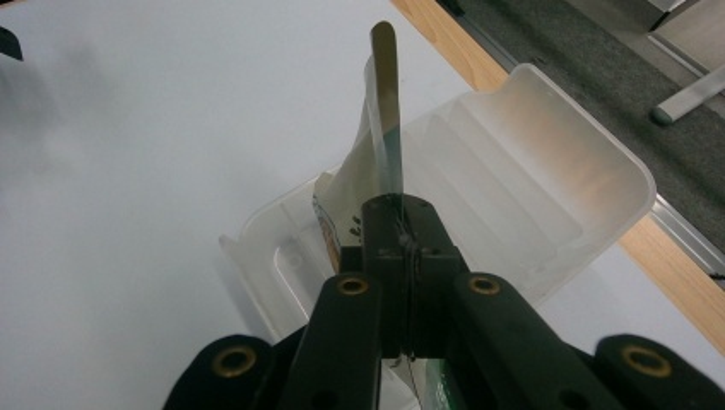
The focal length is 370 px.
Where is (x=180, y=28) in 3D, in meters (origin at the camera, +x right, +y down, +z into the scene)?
(-0.186, -0.181, 0.379)

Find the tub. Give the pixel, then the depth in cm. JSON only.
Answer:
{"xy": [549, 171], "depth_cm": 27.3}

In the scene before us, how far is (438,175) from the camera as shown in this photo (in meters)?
0.270

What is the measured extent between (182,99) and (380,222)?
0.316 m

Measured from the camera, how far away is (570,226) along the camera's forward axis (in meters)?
0.243

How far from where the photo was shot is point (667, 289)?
30.8 cm

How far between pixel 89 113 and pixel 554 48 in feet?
4.349

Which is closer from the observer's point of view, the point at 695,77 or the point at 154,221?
the point at 154,221

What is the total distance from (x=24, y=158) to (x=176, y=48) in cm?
16.4

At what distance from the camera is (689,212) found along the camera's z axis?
3.305 feet

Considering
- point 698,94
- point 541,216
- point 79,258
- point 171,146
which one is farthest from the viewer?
point 698,94

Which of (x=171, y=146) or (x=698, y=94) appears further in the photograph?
(x=698, y=94)

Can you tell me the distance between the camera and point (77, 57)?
1.178 feet

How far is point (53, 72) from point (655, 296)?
560mm

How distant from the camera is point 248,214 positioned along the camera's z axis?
0.301 metres

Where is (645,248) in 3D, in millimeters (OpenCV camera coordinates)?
(247, 38, 321)

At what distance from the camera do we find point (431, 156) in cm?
27.4

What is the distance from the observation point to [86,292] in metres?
0.272

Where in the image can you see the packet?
(389, 111)
